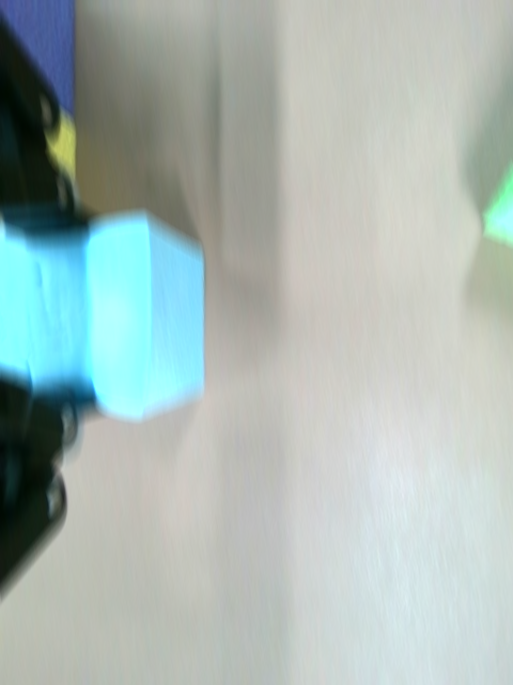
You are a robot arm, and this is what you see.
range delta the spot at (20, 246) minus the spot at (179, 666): -58 mm
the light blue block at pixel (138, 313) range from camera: 121 mm
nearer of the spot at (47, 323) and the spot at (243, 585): the spot at (47, 323)
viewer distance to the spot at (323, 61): 171 mm
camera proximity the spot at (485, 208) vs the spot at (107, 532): the spot at (485, 208)
